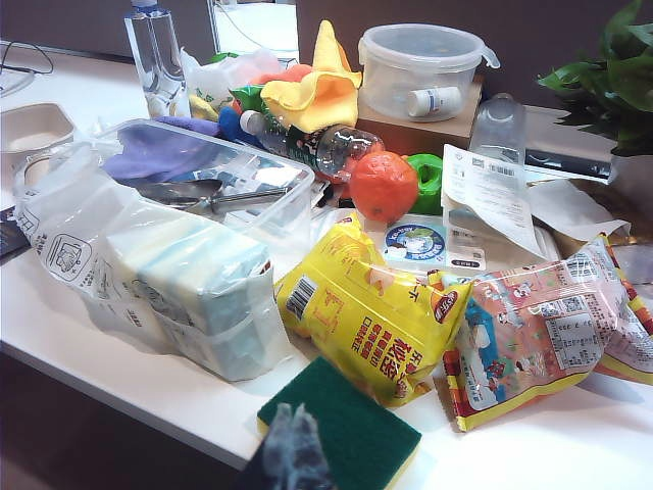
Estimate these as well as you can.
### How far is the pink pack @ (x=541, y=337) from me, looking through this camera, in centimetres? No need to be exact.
36 centimeters

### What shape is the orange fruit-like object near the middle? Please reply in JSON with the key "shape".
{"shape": "round"}

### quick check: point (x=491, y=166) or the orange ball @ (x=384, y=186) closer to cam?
the orange ball @ (x=384, y=186)

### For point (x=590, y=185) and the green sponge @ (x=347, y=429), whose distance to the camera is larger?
point (x=590, y=185)

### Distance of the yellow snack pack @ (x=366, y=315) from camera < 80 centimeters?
yes

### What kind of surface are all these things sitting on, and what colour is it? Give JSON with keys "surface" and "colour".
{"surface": "table", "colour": "white"}

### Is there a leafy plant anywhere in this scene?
Yes, there is.

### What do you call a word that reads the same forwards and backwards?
A palindrome.

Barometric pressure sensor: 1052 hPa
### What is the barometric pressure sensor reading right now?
The barometric pressure sensor reads 1052 hPa.

